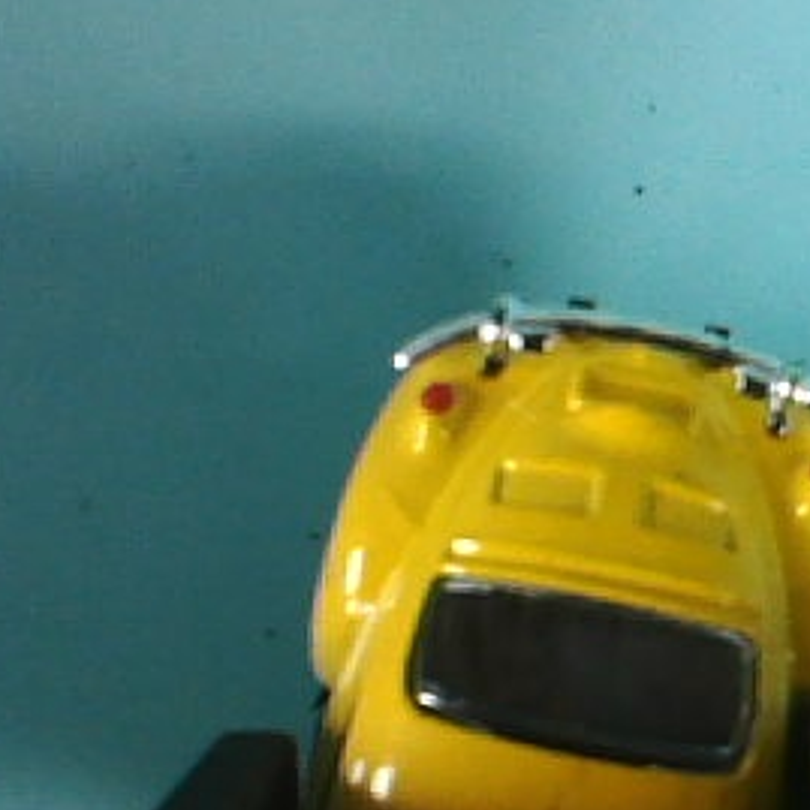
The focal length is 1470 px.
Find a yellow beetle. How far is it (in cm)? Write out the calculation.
Location: (594, 564)
Endpoints: (317, 755), (780, 805)
Span in the image = √((780 - 317)² + (805 - 755)²) = 466 px
Actual span ≈ 3.6 cm
Depth = focal length · actual span / span in the image = 1470 · 3.6 / 466 = 11.4 cm
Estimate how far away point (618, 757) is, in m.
0.106
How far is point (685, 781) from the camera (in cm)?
10.6
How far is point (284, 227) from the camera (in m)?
0.175
